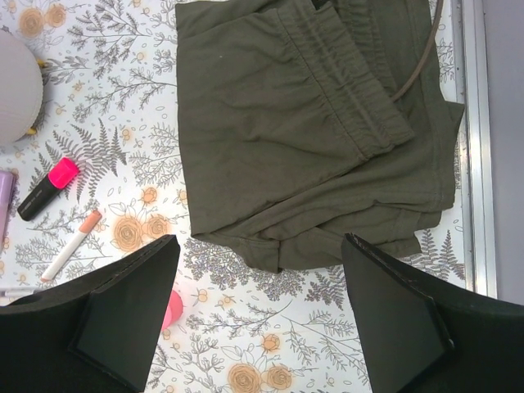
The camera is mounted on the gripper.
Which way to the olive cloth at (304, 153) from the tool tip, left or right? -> That's right.
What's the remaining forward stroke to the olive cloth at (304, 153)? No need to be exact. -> Looks like 16cm.
